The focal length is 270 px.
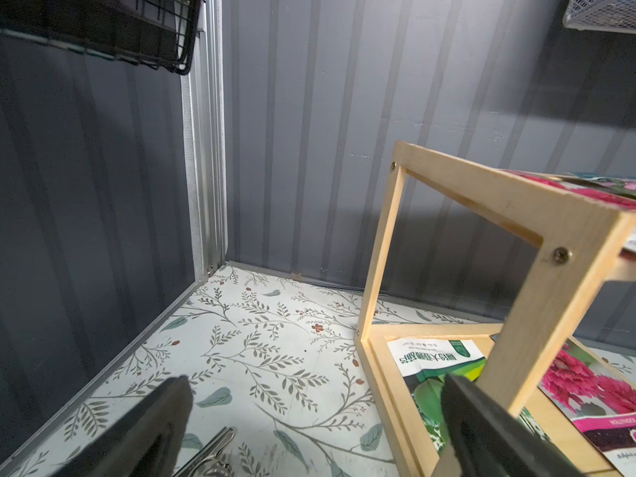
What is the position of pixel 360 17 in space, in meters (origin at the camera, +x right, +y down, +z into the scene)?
(0.053, -0.259, 0.336)

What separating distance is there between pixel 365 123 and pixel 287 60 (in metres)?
0.135

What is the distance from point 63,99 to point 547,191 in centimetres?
35.2

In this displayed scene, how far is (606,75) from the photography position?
12.49 inches

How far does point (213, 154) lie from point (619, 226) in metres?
0.438

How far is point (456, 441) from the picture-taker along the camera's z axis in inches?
3.45

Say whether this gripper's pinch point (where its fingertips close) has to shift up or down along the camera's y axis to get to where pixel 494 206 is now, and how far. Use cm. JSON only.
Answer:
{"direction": "up", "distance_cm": 6.6}

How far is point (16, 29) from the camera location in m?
0.080

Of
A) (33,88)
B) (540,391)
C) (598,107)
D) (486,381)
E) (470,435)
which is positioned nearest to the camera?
(470,435)

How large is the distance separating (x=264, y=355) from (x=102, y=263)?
20.5cm

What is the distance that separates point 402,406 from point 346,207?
266 millimetres

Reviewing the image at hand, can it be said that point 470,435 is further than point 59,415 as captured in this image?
No

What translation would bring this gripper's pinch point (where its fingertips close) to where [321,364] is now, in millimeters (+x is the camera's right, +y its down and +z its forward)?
(6, 85, 213)

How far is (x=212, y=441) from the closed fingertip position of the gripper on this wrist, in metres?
0.188

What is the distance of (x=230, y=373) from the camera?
28.3 cm

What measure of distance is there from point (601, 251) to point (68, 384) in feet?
1.390

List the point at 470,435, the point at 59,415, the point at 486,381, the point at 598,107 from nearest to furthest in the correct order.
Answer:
the point at 470,435 → the point at 486,381 → the point at 59,415 → the point at 598,107

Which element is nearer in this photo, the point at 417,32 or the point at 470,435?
the point at 470,435

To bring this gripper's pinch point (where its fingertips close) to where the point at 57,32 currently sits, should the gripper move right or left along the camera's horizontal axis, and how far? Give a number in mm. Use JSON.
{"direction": "left", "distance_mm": 88}

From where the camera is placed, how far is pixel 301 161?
0.416 metres

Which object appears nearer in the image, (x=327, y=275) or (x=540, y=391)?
(x=540, y=391)

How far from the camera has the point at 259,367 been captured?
0.294 meters

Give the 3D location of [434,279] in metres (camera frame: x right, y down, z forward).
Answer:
(0.195, 0.065, 0.455)

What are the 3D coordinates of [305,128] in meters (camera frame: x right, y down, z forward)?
(-0.019, -0.153, 0.397)

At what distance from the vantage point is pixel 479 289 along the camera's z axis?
17.57 inches

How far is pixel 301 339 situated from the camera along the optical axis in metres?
0.335

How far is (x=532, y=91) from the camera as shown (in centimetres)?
33.5
